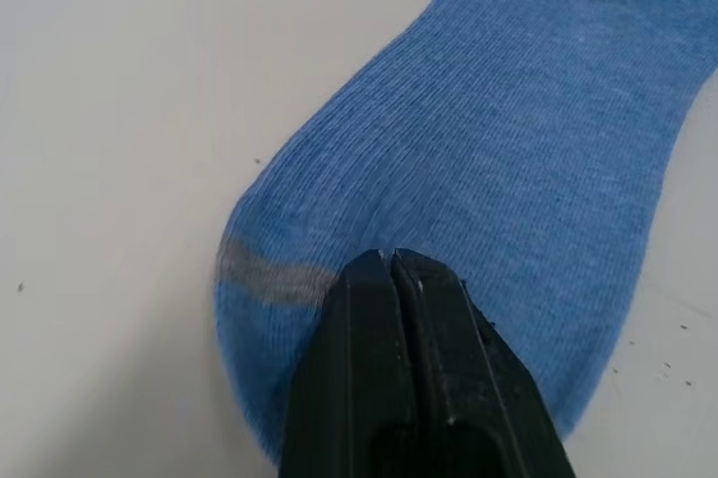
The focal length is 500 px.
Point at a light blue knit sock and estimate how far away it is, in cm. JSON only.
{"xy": [498, 146], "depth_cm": 11.6}
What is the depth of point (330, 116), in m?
0.114
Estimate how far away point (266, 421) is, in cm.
8.0
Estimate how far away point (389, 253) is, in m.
0.099
